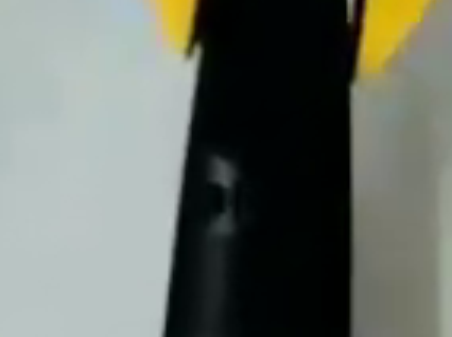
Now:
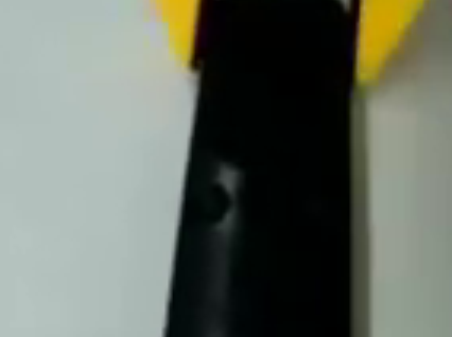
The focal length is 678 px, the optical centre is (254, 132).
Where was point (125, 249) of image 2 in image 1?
out of view
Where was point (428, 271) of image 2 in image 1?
out of view
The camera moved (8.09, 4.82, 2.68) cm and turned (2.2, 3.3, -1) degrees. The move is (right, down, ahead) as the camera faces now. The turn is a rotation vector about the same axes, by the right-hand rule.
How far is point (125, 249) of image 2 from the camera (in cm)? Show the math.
Same point in image 1: out of view, so can't triangulate
Estimated depth ≈ 15.2 cm
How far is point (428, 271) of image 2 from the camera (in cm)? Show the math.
Same point in image 1: out of view, so can't triangulate
Estimated depth ≈ 14.6 cm
